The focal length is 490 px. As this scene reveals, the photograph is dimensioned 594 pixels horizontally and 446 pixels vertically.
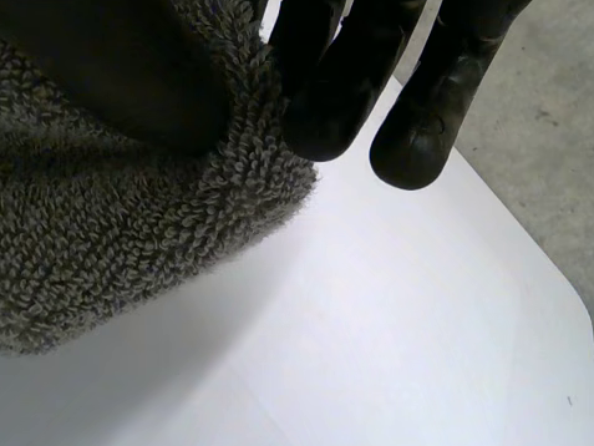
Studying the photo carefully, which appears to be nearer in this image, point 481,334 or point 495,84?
point 481,334

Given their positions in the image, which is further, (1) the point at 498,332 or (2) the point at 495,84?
(2) the point at 495,84

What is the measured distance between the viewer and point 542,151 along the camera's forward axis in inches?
25.24

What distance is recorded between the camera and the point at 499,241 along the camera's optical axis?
582 millimetres

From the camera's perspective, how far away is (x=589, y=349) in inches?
23.52

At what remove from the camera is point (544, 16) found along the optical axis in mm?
585

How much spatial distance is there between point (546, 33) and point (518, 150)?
14.5 cm

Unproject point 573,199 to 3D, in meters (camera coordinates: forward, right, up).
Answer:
(0.647, 0.348, 0.030)

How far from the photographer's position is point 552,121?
2.046ft

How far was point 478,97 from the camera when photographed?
0.647m

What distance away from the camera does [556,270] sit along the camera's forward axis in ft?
2.207

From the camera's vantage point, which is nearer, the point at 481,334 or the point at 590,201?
the point at 481,334

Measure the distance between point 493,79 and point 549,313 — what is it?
290mm

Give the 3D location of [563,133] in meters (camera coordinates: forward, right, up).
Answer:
(0.623, 0.326, 0.110)

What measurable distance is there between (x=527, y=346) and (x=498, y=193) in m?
0.269

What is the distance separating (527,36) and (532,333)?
1.148 ft

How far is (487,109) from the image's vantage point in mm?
648

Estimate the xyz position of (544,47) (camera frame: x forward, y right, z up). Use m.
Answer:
(0.597, 0.295, 0.210)

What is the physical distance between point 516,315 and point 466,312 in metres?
0.101

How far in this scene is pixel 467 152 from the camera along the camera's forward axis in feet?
2.224

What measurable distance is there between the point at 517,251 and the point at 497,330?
0.198 m
